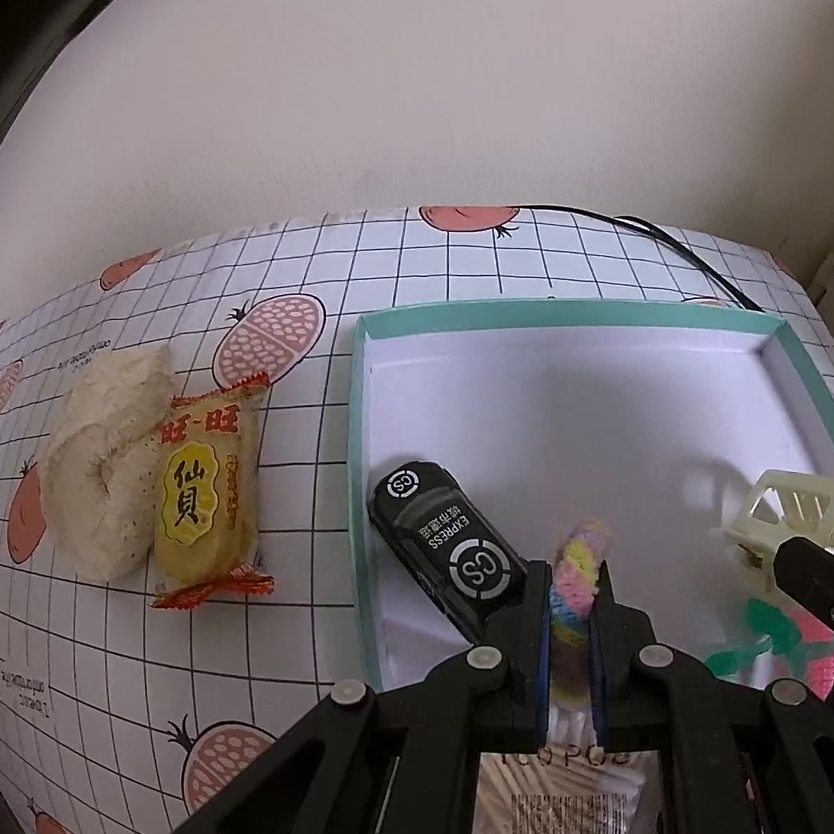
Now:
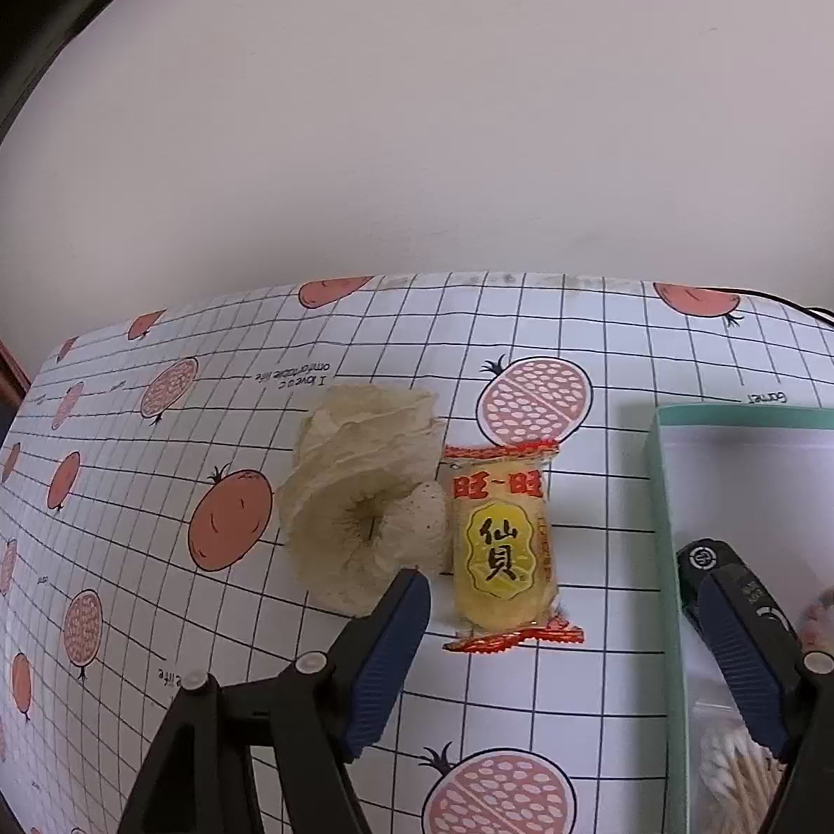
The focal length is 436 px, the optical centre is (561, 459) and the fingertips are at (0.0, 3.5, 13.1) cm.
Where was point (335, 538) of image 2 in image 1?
[85, 506]
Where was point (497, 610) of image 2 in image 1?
[182, 558]
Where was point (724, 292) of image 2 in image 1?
[502, 208]
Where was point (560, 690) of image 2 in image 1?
[273, 653]
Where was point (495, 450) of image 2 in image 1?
[213, 393]
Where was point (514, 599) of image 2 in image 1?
[195, 545]
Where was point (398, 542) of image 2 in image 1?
[119, 499]
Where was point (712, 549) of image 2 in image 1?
[416, 472]
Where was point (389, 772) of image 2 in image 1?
[149, 750]
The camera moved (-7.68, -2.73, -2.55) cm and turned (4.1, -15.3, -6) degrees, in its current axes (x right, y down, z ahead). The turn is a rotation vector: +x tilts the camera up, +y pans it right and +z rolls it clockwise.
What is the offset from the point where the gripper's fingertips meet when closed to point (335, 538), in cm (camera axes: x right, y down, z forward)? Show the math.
Match in image 1: (85, 506)
Lens distortion: too large to triangulate
Estimated depth: about 17.7 cm
Right of the camera: about -10.3 cm
Down from the camera: about 3.6 cm
From the fingertips = (right, down, depth) - fingertips = (-10.3, 3.6, 17.7) - (0.0, 3.5, 13.1) = (-10.3, 0.1, 4.6) cm
Between the fingers? no
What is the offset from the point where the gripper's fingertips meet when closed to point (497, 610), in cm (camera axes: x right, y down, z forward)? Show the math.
Match in image 1: (182, 558)
Lens distortion: too large to triangulate
Estimated depth: about 15.9 cm
Right of the camera: about -2.5 cm
Down from the camera: about 5.8 cm
From the fingertips = (right, down, depth) - fingertips = (-2.5, 5.8, 15.9) - (0.0, 3.5, 13.1) = (-2.5, 2.3, 2.8) cm
Between the fingers? no
